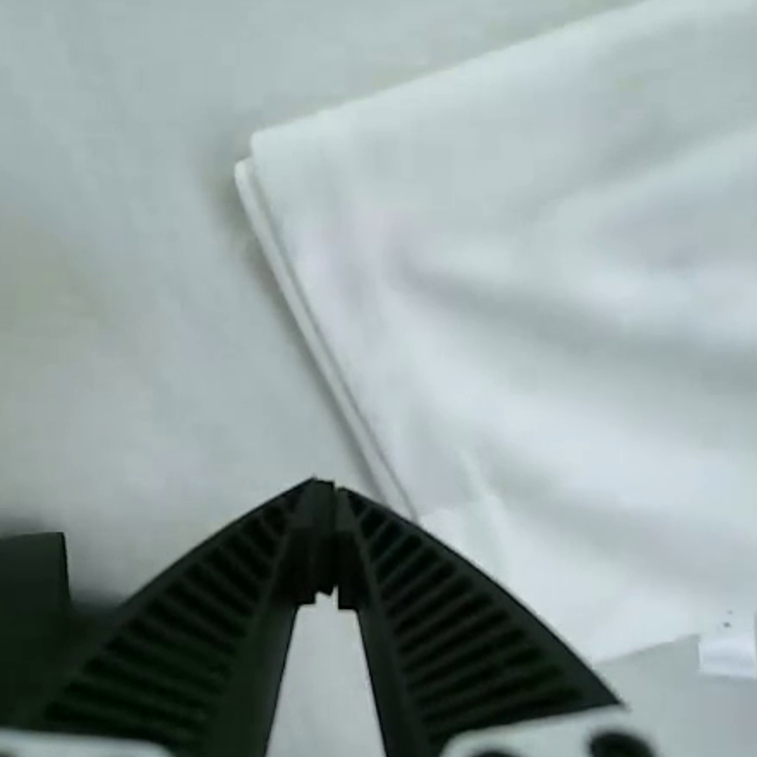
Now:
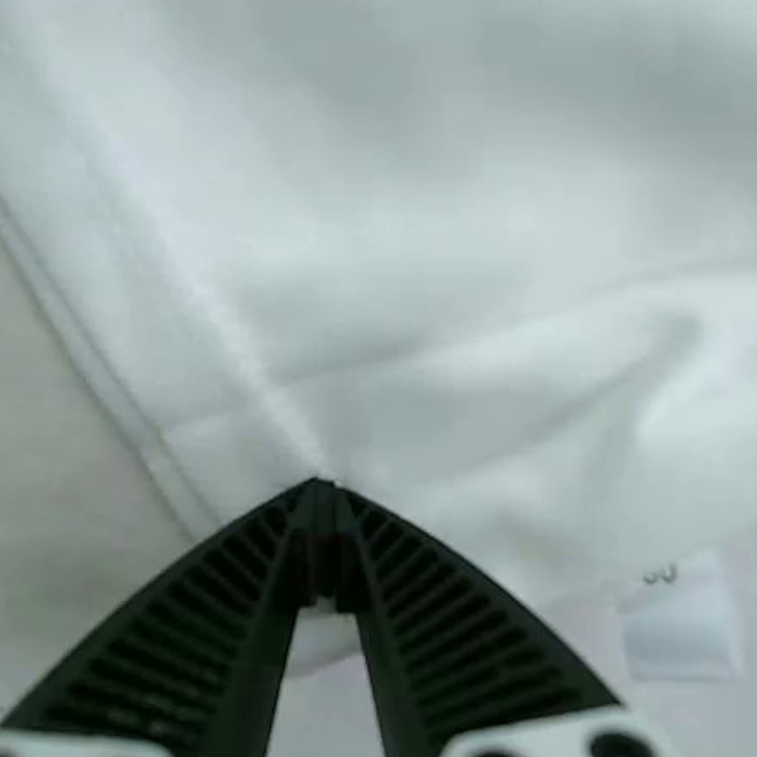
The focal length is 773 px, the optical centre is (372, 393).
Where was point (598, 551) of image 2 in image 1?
[674, 605]
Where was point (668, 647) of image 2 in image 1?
[713, 663]
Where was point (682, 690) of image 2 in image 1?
[718, 688]
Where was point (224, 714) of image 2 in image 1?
on the gripper
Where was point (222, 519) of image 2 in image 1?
hidden
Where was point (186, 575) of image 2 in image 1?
on the gripper
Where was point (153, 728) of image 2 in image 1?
on the gripper
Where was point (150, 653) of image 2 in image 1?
on the gripper
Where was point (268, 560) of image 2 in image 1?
on the gripper
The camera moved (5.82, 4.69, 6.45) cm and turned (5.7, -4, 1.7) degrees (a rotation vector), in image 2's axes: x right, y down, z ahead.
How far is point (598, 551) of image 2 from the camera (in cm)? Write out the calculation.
In image 1: (674, 605)
Lens distortion: small
Corrected for the turn = (674, 605) rotated by (-5.7, 4, -1.7) degrees = (757, 688)
Disparity in x = 757 - 598 = 159 px
Pixels from centre = 757 - 372 = 385 px
Depth = (focal length * move right - pixels from centre * move ahead) / disparity = (773 * 5.82 - 385 * 6.45) / 159 = (4498.86 - 2483.25) / 159 = 2015.61 / 159 = 12.7 cm
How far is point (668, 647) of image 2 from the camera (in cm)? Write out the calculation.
In image 1: (713, 663)
Lens distortion: small
Corrected for the turn = (713, 663) rotated by (-5.7, 4, -1.7) degrees = (805, 752)
Disparity in x = 805 - 668 = 137 px
Pixels from centre = 805 - 372 = 433 px
Depth = (focal length * move right - pixels from centre * move ahead) / disparity = (773 * 5.82 - 433 * 6.45) / 137 = (4498.86 - 2792.85) / 137 = 1706.01 / 137 = 12.5 cm
